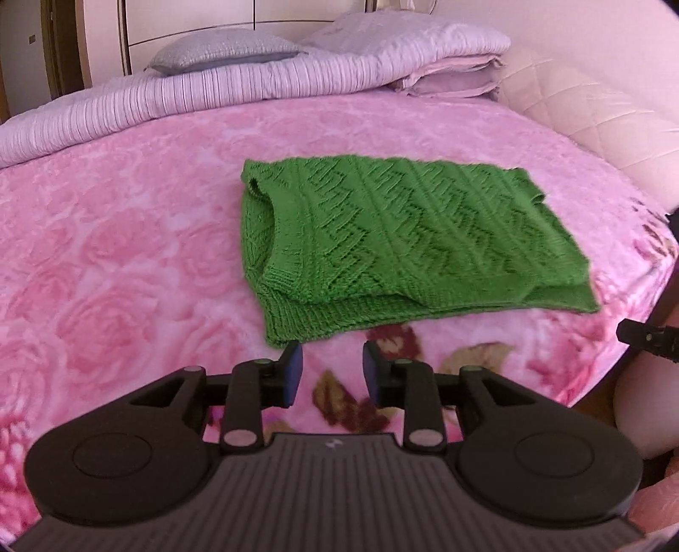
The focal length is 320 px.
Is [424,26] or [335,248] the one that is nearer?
[335,248]

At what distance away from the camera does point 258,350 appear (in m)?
0.220

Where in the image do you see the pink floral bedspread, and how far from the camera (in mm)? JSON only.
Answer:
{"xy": [127, 263], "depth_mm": 282}

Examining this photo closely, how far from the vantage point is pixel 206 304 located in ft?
0.817

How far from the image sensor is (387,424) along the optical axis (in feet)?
0.609

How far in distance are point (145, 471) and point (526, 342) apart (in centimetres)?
28.1

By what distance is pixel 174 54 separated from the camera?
63.6 cm

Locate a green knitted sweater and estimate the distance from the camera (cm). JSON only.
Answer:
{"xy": [395, 238], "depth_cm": 28.1}

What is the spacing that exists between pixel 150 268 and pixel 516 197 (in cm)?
44.5

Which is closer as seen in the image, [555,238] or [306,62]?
[555,238]

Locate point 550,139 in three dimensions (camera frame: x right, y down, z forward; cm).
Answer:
(63.0, -37.9, 69.9)

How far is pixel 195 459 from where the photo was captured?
0.049 metres

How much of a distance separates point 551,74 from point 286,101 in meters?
0.899

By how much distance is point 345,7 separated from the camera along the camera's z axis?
1.648 metres

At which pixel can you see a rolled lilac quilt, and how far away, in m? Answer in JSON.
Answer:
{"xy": [212, 94], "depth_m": 0.647}

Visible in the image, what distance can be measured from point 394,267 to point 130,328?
0.230 m

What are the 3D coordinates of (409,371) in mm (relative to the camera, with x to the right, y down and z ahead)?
(23, 32, 92)

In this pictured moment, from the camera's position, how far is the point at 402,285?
0.798 feet

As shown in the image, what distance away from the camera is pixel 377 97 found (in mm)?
790

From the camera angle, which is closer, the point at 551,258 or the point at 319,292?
the point at 319,292
